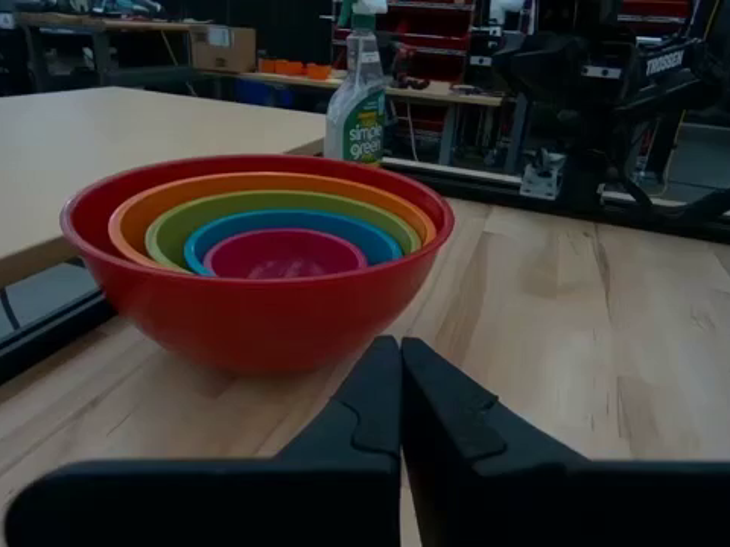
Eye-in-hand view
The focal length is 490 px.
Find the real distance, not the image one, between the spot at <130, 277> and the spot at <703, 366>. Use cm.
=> Approximately 43cm.
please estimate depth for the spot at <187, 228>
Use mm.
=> I'd estimate 389mm.
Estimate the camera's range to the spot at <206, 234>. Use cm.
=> 39cm.
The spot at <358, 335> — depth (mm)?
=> The spot at <358, 335> sits about 301mm away.
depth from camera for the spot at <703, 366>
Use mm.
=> Its depth is about 403mm.
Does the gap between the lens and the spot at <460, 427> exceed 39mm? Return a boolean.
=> True
